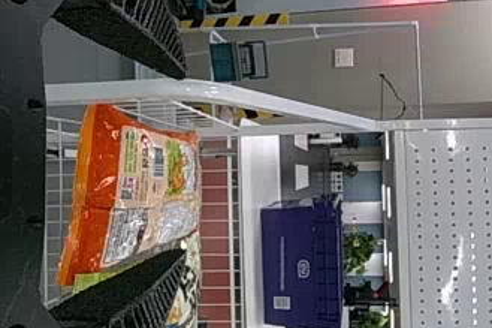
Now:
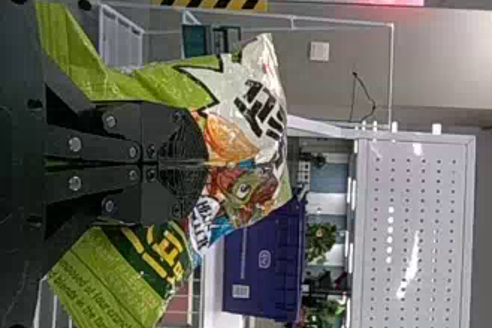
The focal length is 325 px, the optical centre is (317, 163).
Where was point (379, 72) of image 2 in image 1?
[407, 72]
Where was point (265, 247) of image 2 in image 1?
[303, 257]
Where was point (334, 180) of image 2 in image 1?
[367, 188]
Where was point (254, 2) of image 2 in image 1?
[277, 16]
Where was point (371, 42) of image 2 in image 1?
[396, 43]
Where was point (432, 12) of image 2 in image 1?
[459, 6]
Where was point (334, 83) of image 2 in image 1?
[361, 87]
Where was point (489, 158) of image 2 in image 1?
out of view
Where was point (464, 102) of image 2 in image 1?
out of view
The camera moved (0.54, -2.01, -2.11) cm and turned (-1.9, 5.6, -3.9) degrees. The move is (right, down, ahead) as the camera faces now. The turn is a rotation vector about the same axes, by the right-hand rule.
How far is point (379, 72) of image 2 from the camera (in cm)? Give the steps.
Match in image 1: (407, 72)
Lens distortion: small
Corrected for the turn = (407, 72) rotated by (1.9, -5.6, 3.9) degrees = (381, 68)
Disparity in y = 68 - 72 = -4 px, too small to triangulate
Estimated depth ≈ 216.9 cm
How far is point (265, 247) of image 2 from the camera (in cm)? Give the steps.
Match in image 1: (303, 257)
Lens distortion: small
Corrected for the turn = (303, 257) rotated by (1.9, -5.6, 3.9) degrees = (265, 244)
Disparity in y = 244 - 247 = -3 px, too small to triangulate
Estimated depth ≈ 135.3 cm
